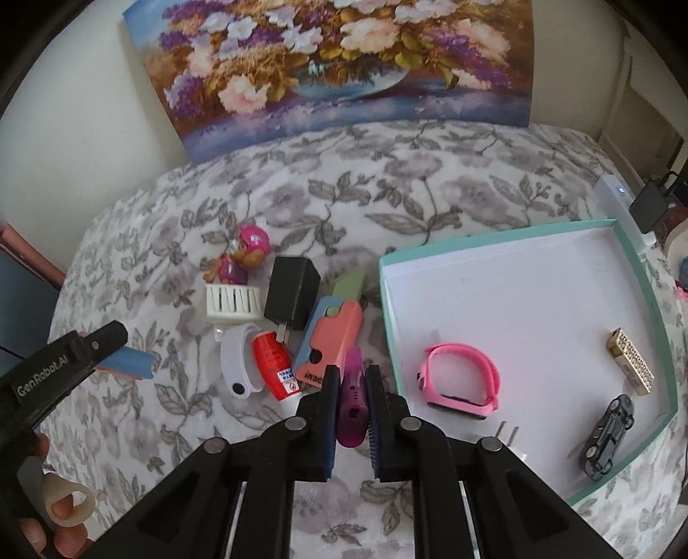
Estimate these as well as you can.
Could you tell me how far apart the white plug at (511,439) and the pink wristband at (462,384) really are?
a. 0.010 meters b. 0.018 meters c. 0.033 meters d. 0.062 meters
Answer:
d
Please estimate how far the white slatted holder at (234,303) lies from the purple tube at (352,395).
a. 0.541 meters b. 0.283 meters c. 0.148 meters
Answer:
c
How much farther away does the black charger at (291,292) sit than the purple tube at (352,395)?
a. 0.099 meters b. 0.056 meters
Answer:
a
